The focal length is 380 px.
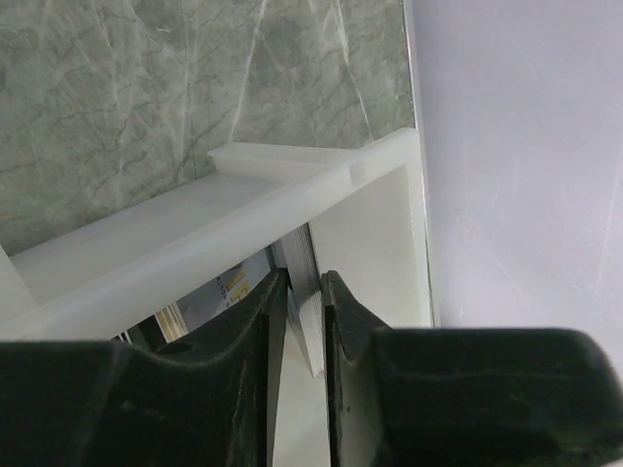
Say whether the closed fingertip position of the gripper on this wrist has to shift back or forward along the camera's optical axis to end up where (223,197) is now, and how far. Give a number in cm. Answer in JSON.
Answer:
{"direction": "back", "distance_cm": 1.9}

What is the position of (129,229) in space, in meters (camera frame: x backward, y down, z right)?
(-0.122, -0.001, -0.061)

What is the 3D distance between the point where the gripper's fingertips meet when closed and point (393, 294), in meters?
0.04

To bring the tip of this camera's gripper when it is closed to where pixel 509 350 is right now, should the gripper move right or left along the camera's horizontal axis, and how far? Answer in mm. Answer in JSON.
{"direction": "right", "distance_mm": 20}

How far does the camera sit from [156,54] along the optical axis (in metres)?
0.14

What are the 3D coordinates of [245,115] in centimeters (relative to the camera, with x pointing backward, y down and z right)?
(-17.2, -5.2, -3.3)

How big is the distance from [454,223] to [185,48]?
28.6 cm

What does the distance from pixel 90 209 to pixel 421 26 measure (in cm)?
26.6

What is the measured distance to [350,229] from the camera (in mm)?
150

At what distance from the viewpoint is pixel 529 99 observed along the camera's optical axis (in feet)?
0.87

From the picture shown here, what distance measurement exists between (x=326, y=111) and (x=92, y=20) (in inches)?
4.49

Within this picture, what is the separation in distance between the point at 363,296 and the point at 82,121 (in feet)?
0.41

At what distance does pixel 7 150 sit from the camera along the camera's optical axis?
116mm

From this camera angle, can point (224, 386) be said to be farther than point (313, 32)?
No

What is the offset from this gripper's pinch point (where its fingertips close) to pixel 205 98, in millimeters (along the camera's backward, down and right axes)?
(-8, -71, -44)

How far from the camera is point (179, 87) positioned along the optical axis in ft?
0.49

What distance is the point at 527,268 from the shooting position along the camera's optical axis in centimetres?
33.2

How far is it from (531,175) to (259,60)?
22.6cm

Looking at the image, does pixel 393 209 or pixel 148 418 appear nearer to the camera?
pixel 148 418

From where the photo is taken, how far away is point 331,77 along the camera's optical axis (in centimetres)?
20.5

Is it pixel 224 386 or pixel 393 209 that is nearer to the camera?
pixel 224 386

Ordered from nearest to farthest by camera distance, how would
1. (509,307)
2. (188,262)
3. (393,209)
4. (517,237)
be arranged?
(188,262), (393,209), (517,237), (509,307)

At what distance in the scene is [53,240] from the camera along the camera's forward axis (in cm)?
12.7

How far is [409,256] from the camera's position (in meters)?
0.15

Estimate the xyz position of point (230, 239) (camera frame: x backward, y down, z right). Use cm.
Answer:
(-8.9, 0.2, -2.0)

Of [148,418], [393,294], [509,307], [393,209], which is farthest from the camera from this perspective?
[509,307]

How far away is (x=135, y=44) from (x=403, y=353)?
147 millimetres
